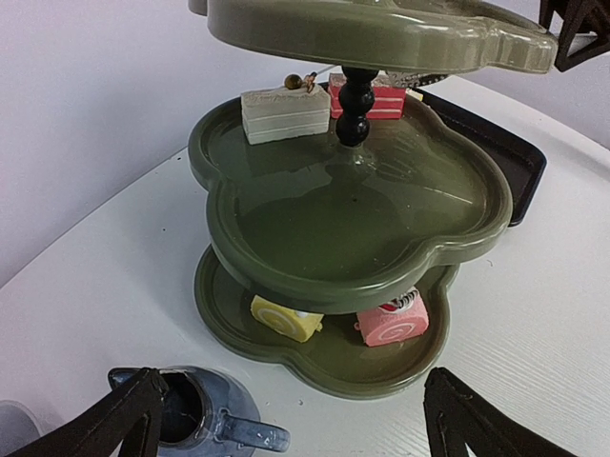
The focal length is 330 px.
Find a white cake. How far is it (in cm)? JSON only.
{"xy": [282, 113], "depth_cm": 24.4}
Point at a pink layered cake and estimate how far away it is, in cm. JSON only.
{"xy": [401, 319], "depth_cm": 23.9}
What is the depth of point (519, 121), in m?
0.54
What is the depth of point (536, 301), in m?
0.28
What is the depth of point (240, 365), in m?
0.27
